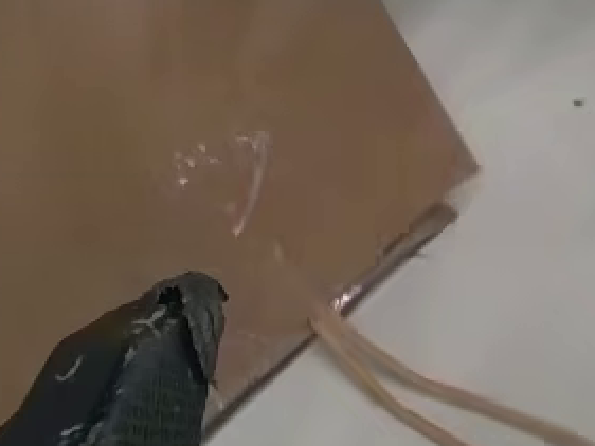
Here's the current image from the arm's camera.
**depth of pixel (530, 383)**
around 21.4 cm

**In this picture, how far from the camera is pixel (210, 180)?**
around 22.1 cm

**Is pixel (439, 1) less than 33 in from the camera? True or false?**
true

